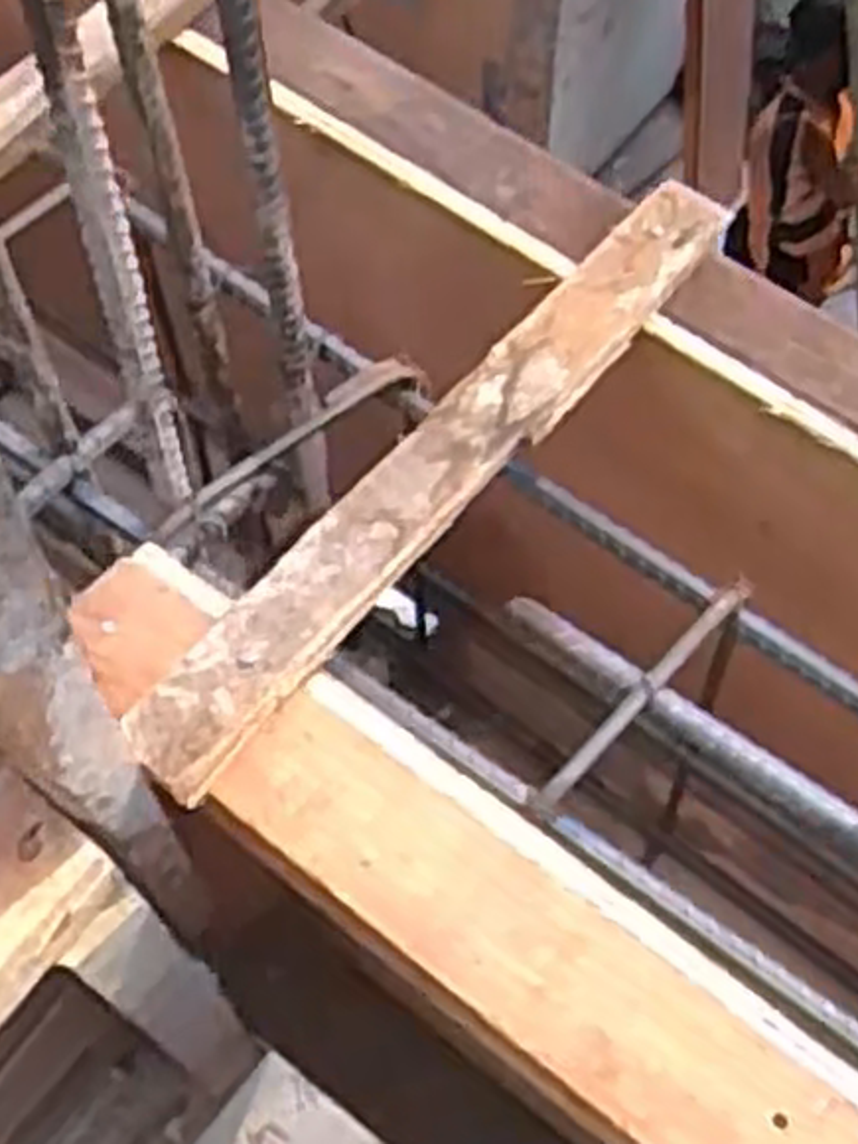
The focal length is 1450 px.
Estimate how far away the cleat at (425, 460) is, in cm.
54.9
